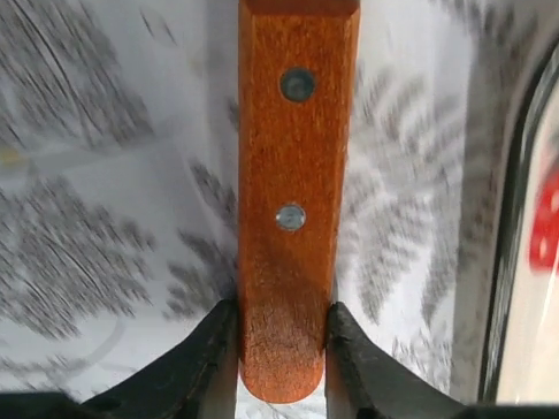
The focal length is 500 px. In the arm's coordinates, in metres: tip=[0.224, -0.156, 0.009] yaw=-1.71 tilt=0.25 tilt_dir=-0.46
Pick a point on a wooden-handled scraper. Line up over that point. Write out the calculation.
Wooden-handled scraper: at (300, 0)
Going straight down, the gripper lands at: (280, 310)
Error right in the picture ≈ 0.004 m
Error up in the picture ≈ 0.086 m
Picture right, in the arm's axes = (cos(yaw), sin(yaw)) = (cos(-1.71), sin(-1.71)) = (-0.139, -0.990)
Picture up, in the arm's axes = (-sin(yaw), cos(yaw)) = (0.990, -0.139)
Move = error right × picture right + error up × picture up = 0.004 × (-0.139, -0.990) + 0.086 × (0.990, -0.139) = (0.085, -0.016) m
Target = tip + move = (0.224, -0.156) + (0.085, -0.016) = (0.309, -0.172) m
Distance to move = √(0.085² + (-0.016)²) = 0.086 m
Already lined up (within 0.02 m)? 0.086 ≥ 0.02, so no
